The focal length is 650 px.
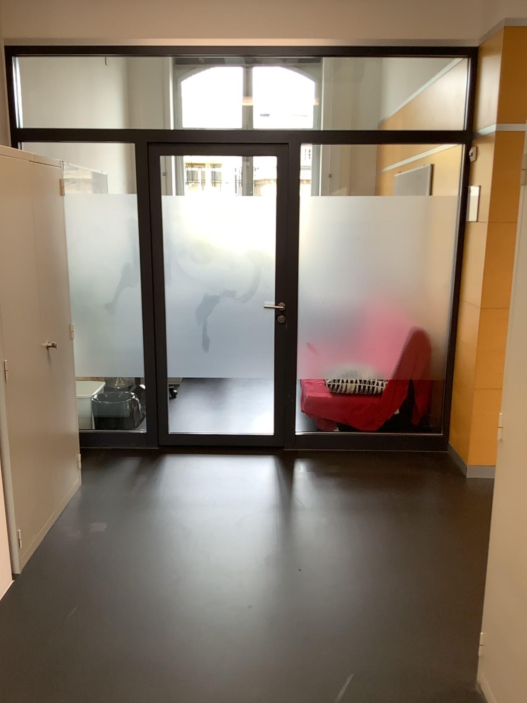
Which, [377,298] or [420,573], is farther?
[377,298]

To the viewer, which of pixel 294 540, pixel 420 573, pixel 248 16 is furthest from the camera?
pixel 248 16

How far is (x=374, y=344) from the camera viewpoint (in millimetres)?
4458

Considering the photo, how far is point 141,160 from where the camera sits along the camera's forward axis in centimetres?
421

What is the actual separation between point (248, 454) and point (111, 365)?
3.75 ft

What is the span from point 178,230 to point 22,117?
138 centimetres

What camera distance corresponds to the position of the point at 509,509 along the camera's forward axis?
79.2 inches

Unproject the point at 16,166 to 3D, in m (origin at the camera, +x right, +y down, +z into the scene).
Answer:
(-1.08, -0.81, 2.83)

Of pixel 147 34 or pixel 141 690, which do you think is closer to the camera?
pixel 141 690

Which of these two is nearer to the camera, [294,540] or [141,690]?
[141,690]

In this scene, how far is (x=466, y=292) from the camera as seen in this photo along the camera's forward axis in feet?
14.1

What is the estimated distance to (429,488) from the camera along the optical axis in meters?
3.93

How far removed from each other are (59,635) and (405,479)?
2.31m

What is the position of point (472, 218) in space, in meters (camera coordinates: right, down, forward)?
(1.35, -0.86, 4.20)

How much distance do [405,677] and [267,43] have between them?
3.60 metres

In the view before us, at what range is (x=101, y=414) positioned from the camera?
186 inches

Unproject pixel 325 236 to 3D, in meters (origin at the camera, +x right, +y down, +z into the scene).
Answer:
(0.41, -0.76, 4.30)

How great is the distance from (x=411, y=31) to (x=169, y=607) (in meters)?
3.61

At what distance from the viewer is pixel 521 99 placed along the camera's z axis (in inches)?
143

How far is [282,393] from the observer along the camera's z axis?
4506 mm

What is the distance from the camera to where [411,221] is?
4266mm

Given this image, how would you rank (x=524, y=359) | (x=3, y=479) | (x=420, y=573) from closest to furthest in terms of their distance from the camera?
(x=524, y=359) < (x=3, y=479) < (x=420, y=573)

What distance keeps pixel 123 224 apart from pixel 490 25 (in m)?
2.60
